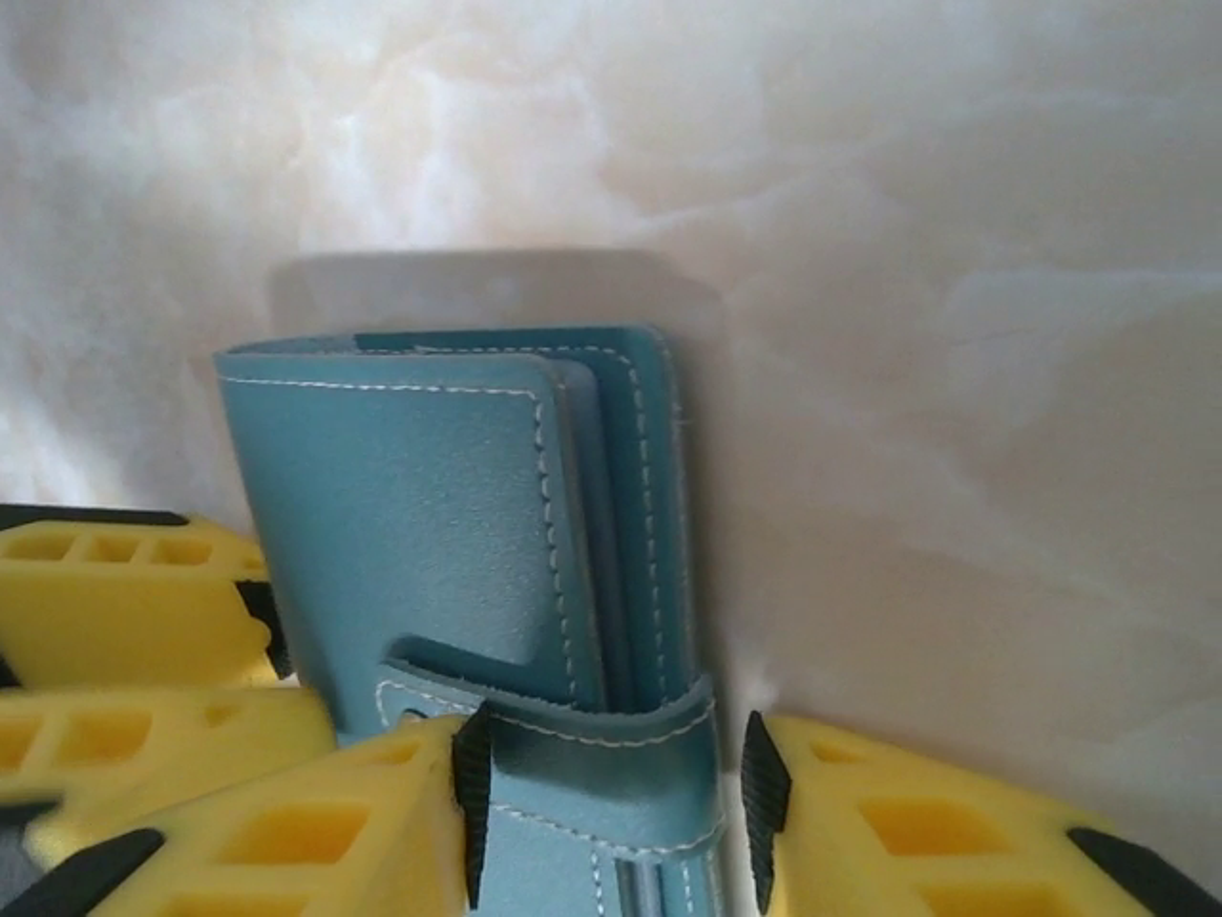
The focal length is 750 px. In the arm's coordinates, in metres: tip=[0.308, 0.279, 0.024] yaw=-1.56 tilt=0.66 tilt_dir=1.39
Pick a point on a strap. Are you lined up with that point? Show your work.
Strap: pixel (592, 736)
Where the gripper would land if lowered straight down: (616, 750)
Error right in the image ≈ 0.000 m
Error up in the image ≈ 0.005 m
Image right, in the arm's axes = (cos(yaw), sin(yaw)) = (cos(-1.56), sin(-1.56)) = (0.011, -1.000)
Image up, in the arm's axes = (-sin(yaw), cos(yaw)) = (1.000, 0.011)
Move = error right * image right + error up * image up = 0.000 * (0.011, -1.000) + 0.005 * (1.000, 0.011) = (0.005, 0.000) m
Goal = tip + move = (0.308, 0.279) + (0.005, 0.000) = (0.313, 0.279) m
Length of the move = sqrt(0.005^2 + 0.000^2) = 0.005 m
Lined up (within 0.02 m)? 0.005 < 0.02, so yes
